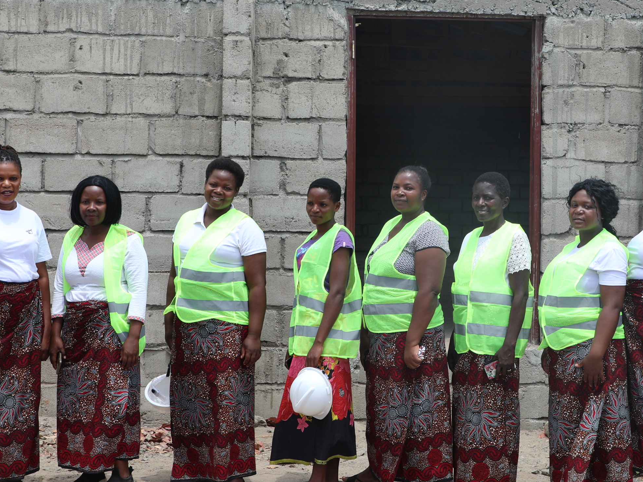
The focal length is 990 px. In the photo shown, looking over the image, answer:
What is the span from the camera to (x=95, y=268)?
4.87 metres

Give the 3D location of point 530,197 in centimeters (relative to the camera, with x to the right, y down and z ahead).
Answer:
(138, -29, 644)

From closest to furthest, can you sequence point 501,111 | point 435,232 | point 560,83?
point 435,232, point 560,83, point 501,111

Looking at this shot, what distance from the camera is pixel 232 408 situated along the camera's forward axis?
16.0 ft

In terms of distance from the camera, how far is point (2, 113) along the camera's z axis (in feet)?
21.6

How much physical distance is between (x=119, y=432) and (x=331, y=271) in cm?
130

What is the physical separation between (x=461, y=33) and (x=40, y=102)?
5.34 meters

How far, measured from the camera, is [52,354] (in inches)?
195

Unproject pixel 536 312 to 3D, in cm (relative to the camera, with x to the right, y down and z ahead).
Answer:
(147, 49, 669)

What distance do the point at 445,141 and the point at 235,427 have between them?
8498 mm

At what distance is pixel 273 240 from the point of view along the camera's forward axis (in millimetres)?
6501

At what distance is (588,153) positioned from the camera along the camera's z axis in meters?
6.43

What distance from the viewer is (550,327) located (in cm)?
452

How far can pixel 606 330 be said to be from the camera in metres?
4.33

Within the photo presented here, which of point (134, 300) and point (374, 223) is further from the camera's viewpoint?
point (374, 223)

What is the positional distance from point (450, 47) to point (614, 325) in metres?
7.34

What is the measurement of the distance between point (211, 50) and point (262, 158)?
78cm

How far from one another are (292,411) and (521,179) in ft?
29.3

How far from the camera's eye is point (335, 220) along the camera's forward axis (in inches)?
219

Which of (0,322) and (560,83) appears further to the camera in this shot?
(560,83)

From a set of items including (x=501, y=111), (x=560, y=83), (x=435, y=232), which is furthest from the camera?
(x=501, y=111)

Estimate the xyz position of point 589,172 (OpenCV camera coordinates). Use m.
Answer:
(1.79, -0.45, 6.46)
